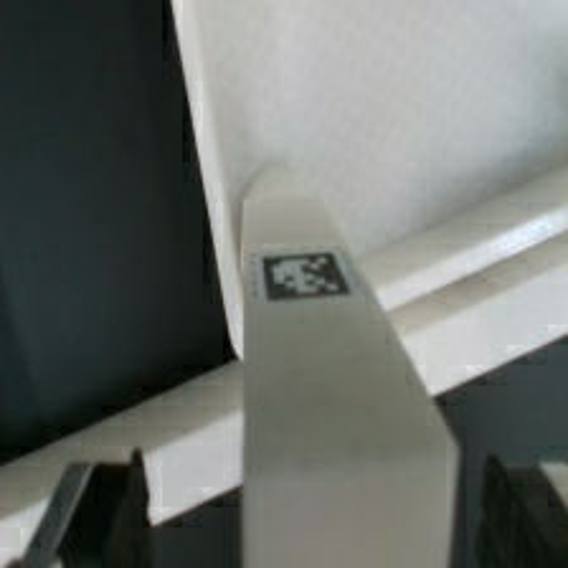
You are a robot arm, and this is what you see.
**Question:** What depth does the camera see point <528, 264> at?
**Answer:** 17.8 centimetres

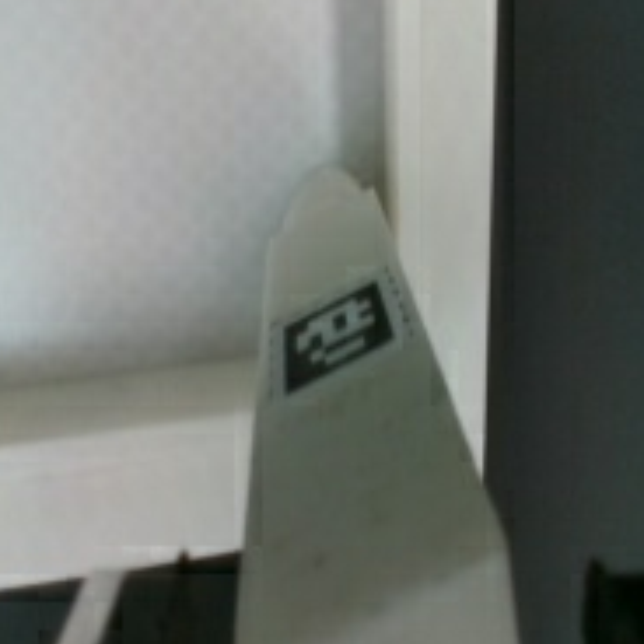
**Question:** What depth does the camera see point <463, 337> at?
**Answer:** 16.9 centimetres

